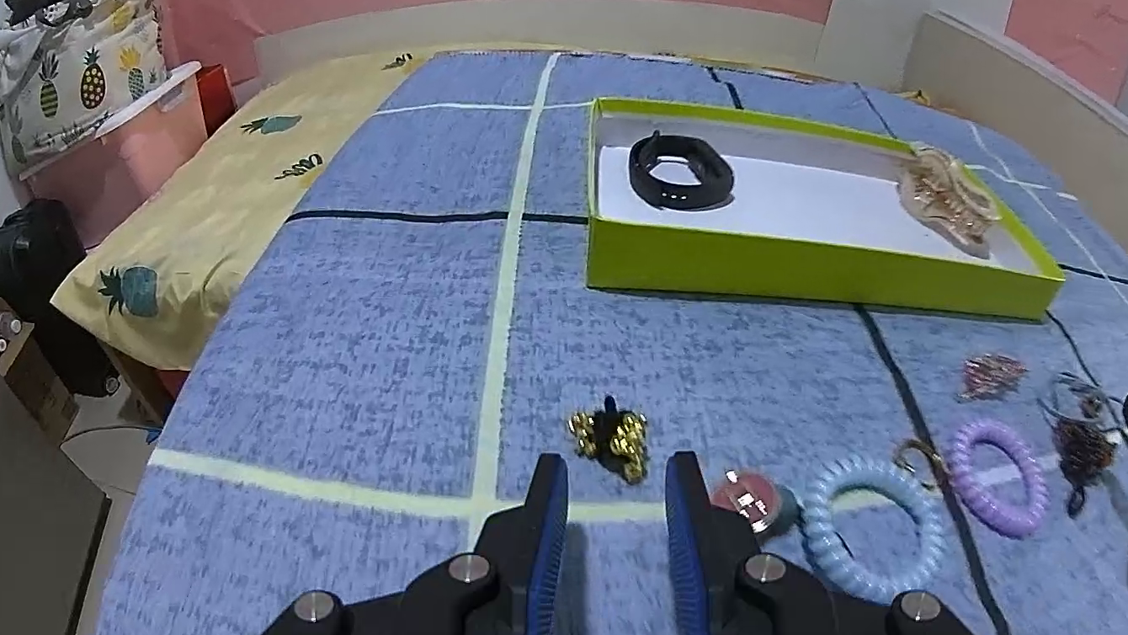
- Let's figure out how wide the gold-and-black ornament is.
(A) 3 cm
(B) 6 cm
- A
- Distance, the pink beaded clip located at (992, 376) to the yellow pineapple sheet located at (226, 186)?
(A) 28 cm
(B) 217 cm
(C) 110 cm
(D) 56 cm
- C
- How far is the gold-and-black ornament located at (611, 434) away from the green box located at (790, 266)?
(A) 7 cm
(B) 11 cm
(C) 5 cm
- B
